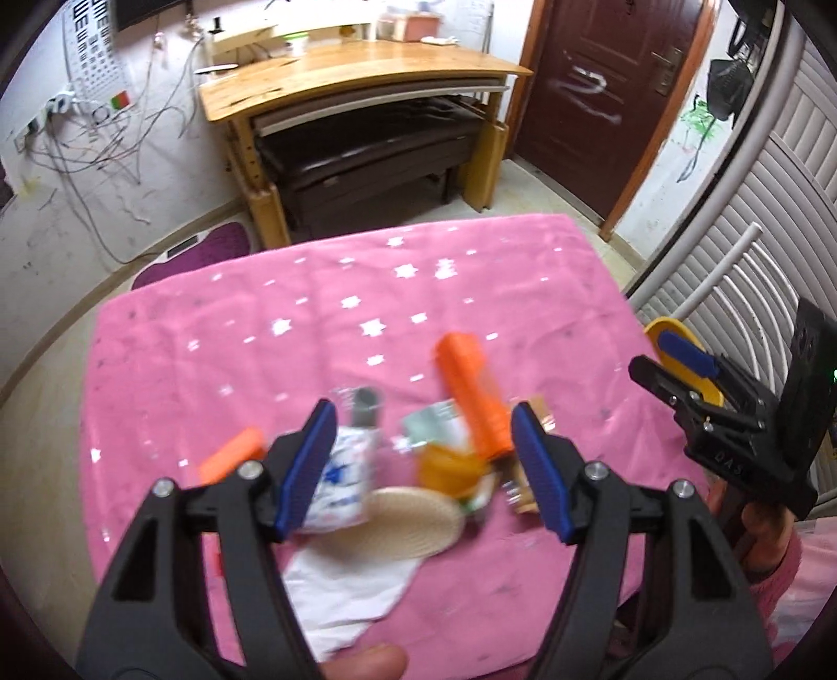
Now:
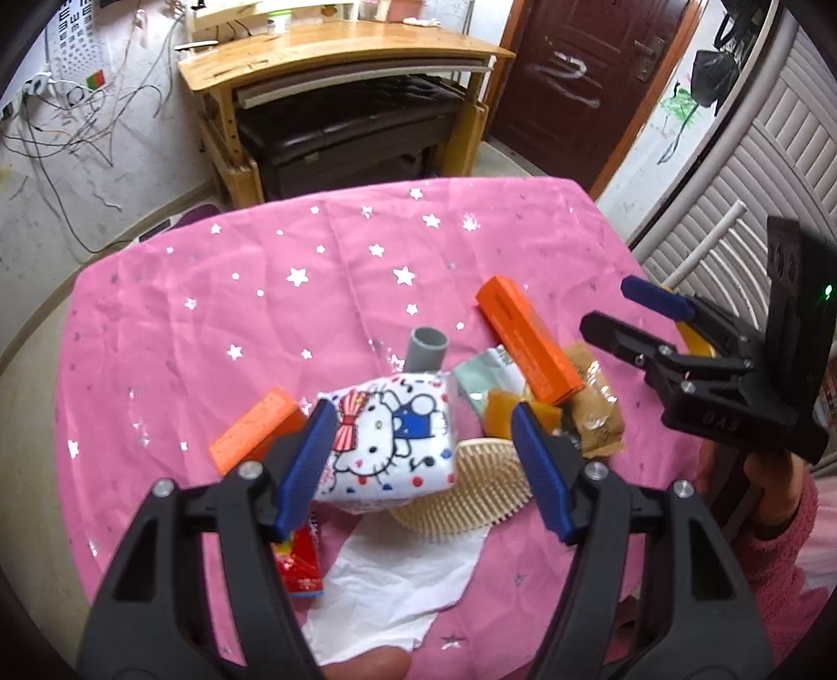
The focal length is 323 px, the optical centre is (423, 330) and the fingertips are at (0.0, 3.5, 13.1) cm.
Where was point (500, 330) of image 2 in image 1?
[452, 384]
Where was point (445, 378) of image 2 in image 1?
[371, 436]
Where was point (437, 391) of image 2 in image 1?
[359, 446]
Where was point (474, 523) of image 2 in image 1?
[404, 554]
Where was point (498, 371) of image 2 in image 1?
[441, 424]
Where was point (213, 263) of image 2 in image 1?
[213, 309]
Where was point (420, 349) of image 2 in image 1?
[353, 410]
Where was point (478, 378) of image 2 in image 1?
[423, 429]
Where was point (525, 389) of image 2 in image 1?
[465, 442]
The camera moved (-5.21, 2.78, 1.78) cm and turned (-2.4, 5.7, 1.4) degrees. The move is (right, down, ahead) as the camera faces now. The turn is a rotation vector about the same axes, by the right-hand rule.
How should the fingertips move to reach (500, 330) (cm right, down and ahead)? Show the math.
Same point in image 1: (452, 384)
Lens distortion: small
Corrected for the turn = (452, 384) rotated by (2.4, -5.7, -1.4) degrees = (421, 370)
Disparity in x = 421 − 500 = -79 px
Pixels from centre = 421 − 423 = -2 px
Depth = (focal length × move right − pixels from centre × move ahead) ÷ disparity = (323 × (-5.21) − (-2) × 1.78) ÷ (-79) = (-1682.83 − (-3.56)) ÷ (-79) = -1679.27 ÷ (-79) = 21.3 cm
Right of the camera = (x − centre x) × depth ÷ focal length = (500 − 423) × 21.3 ÷ 323 = 5.1 cm
Down from the camera = (y − centre y) × depth ÷ focal length = (330 − 330) × 21.3 ÷ 323 = 0.0 cm
Offset = (right, down, depth) − fingertips = (5.1, 0.0, 21.3) − (0.0, 3.5, 13.1) = (5.1, -3.5, 8.2) cm
Between the fingers? no
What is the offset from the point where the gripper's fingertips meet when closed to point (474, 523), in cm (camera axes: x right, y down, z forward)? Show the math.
Same point in image 1: (404, 554)
Lens distortion: too large to triangulate
Depth ≈ 14.5 cm
Right of the camera ≈ 2.6 cm
Down from the camera ≈ 10.1 cm
Offset = (right, down, depth) − fingertips = (2.6, 10.1, 14.5) − (0.0, 3.5, 13.1) = (2.6, 6.6, 1.4) cm
Between the fingers? no
